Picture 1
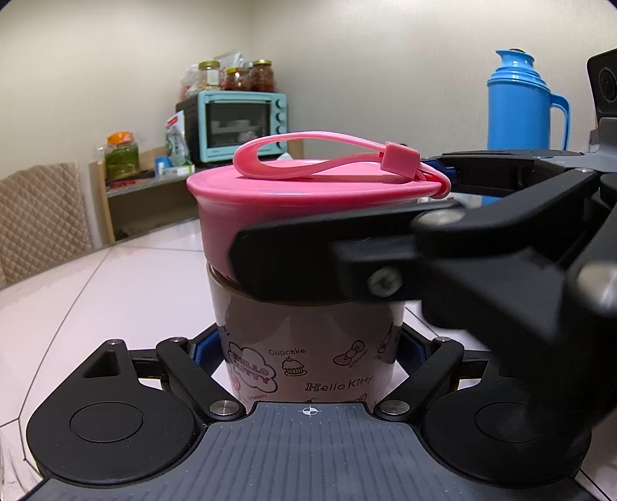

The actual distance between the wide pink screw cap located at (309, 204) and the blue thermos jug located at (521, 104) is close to 48.6 centimeters.
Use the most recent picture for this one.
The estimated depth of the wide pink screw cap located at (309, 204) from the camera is 6.6 centimeters.
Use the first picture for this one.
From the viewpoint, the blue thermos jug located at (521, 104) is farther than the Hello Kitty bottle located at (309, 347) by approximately 24.7 centimeters.
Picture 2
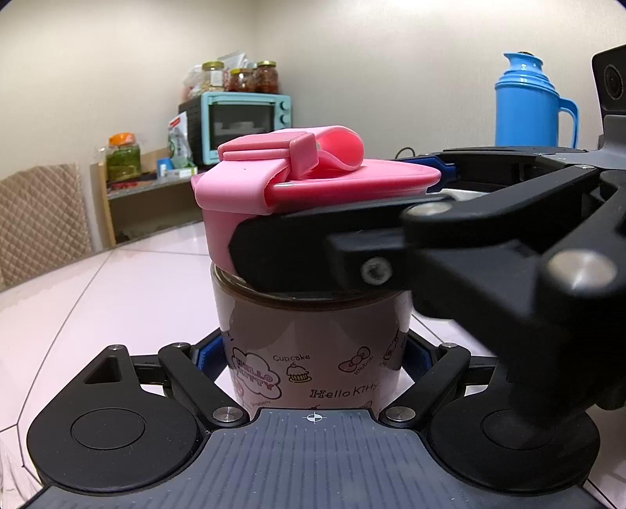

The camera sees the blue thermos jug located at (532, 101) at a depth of 32.1 centimeters.
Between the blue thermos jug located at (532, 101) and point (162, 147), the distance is 127.7 centimeters.
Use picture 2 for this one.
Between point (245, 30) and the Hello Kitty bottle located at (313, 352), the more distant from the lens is point (245, 30).
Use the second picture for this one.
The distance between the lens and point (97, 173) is 69.9 centimeters.
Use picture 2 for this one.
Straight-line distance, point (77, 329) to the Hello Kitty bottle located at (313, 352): 28.2 centimeters.
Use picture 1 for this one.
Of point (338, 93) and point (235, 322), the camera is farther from point (338, 93).
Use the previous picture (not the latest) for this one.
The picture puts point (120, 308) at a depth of 25.7 centimeters.
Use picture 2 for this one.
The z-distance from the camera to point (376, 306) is 8.1 centimeters.
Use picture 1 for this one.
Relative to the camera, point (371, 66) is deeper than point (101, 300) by 64.9 centimeters.
